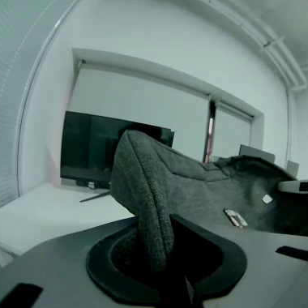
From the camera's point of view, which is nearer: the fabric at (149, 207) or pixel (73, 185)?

Looks like the fabric at (149, 207).

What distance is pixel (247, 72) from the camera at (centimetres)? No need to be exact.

114cm, roughly.

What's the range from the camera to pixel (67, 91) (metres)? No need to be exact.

I'd say 0.82m.

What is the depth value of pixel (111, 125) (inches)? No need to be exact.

24in.

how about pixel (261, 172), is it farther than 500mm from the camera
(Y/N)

N.

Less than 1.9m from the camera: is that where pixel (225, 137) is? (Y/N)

Y.

